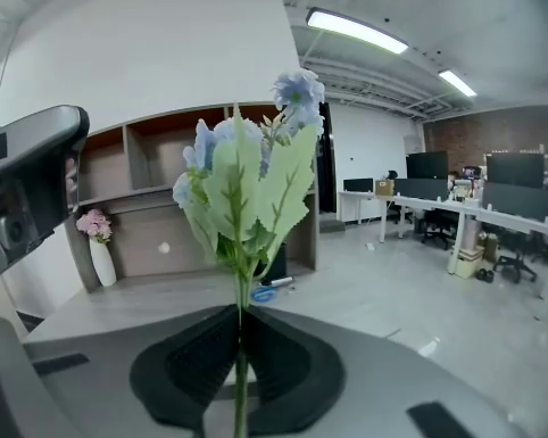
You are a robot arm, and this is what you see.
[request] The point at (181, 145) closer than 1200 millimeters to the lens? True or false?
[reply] true
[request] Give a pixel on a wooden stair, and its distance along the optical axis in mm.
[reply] wooden stair not visible
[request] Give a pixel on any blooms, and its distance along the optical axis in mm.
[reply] (225, 131), 101 millimeters
